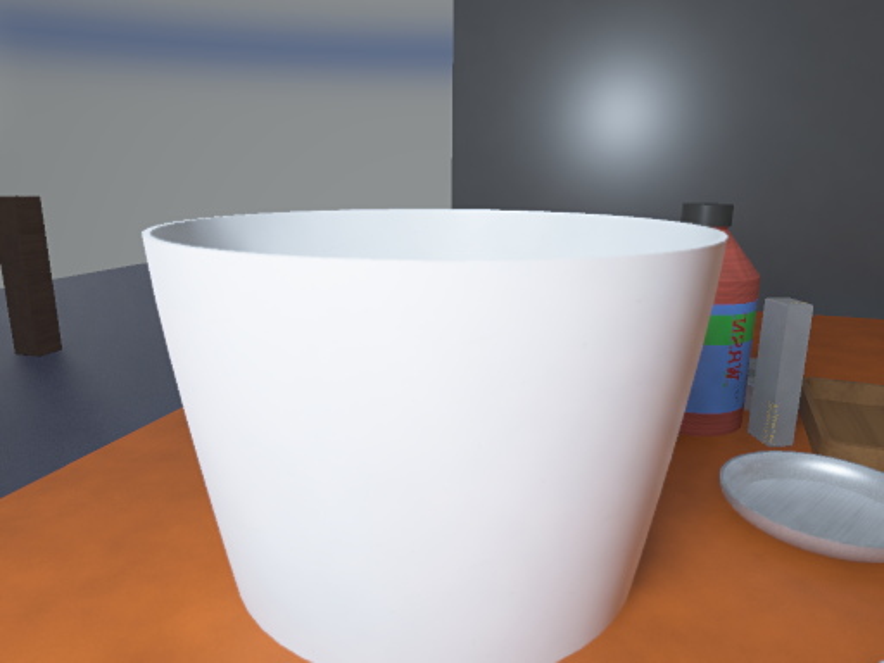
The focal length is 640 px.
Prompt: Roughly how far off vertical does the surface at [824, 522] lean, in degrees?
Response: 90

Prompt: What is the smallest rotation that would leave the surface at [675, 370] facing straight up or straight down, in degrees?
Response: 82

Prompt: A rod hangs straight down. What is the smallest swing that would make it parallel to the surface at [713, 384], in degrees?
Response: 0

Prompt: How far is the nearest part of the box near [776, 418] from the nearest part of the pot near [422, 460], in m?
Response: 0.121

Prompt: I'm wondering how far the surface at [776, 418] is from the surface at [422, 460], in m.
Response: 0.291

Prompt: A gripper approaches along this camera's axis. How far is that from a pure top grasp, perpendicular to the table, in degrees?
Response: 76

